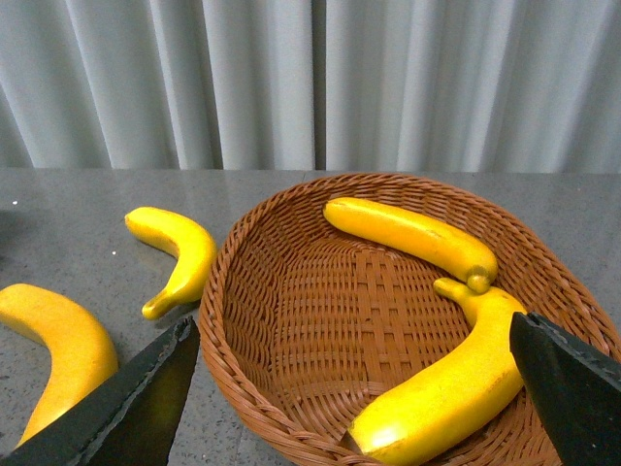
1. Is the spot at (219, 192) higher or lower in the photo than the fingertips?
higher
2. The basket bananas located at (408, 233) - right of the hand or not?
yes
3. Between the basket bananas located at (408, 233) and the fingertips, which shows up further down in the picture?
the fingertips
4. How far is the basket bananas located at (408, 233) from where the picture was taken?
36.3 cm
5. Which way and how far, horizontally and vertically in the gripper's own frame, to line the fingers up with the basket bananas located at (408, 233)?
right by 8.2 cm; down by 10.9 cm
